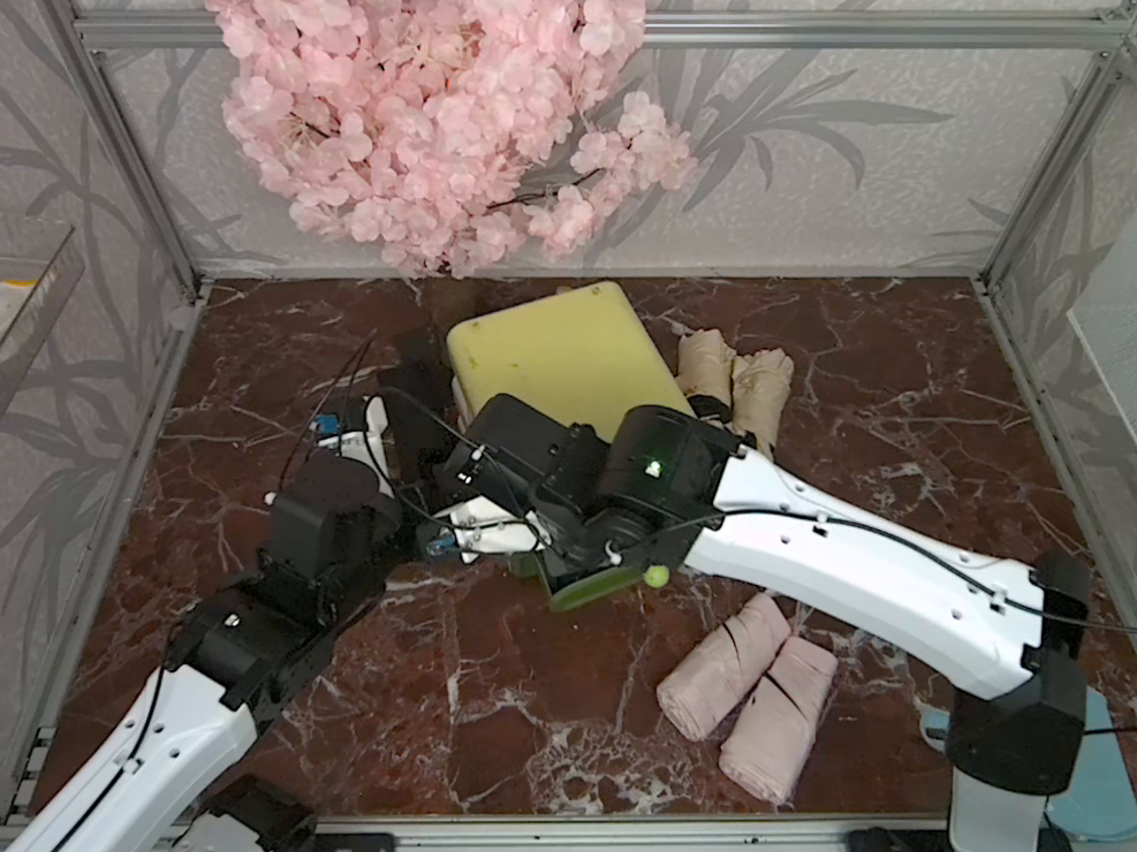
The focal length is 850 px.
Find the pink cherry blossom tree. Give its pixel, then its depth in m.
(446, 60), 0.715 m
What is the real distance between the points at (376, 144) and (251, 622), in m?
0.397
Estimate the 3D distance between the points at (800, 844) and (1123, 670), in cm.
39.2
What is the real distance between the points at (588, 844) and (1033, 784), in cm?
44.2
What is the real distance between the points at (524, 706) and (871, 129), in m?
0.818
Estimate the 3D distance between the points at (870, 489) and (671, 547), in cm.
62.9
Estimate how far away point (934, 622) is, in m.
0.436
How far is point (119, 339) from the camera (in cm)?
110.1
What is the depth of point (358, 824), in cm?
79.0
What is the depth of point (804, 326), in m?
1.186
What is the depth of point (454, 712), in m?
0.847
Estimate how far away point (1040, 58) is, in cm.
101.6
